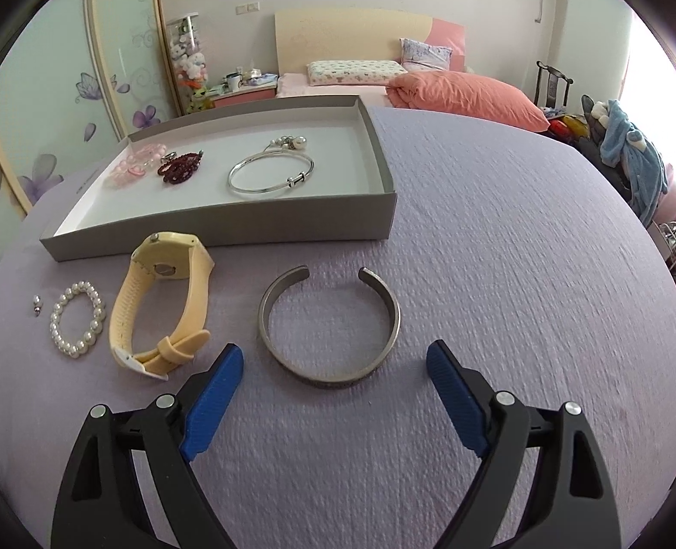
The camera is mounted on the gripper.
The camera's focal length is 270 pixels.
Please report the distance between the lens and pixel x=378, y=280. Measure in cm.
It's roughly 13.2 cm from the lens.
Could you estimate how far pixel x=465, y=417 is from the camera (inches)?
The depth is 2.8 in.
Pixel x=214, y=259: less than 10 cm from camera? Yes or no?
no
